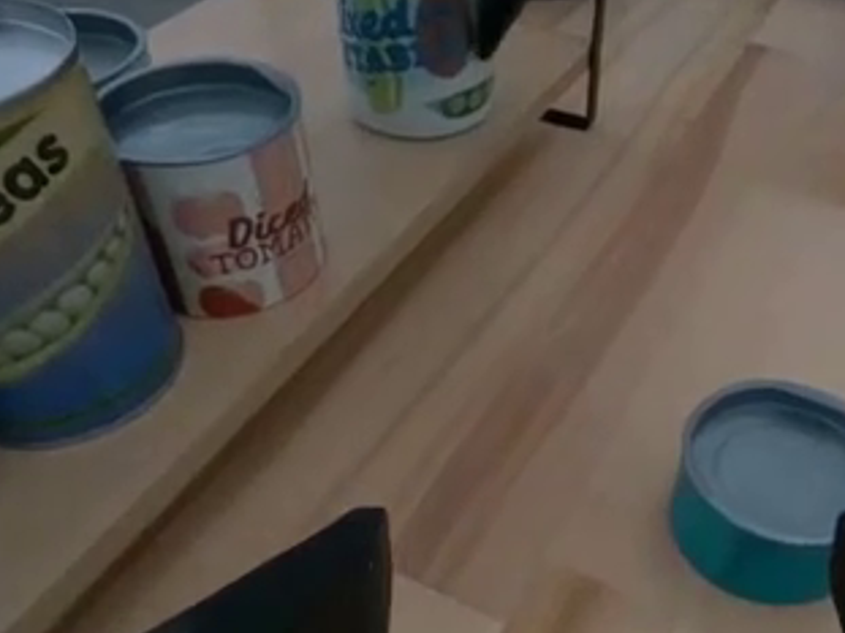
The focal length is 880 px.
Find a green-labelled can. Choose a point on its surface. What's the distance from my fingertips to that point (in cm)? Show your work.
Where the fingertips would meet: pixel (630, 565), depth ≈ 11.0 cm
Green-labelled can: pixel (411, 12), depth ≈ 32.6 cm
Forward = object depth - fingertip depth = 32.6 - 11.0 = 21.6 cm
Right of the fingertips ≈ -6.1 cm
Down from the fingertips ≈ -16.8 cm
Distance = √(forward² + right² + down²) = √(21.6² + (-6.1)² + (-16.8)²) = 28.0 cm
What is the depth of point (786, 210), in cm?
42.5
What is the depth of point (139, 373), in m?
0.26
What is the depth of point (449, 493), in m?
0.30
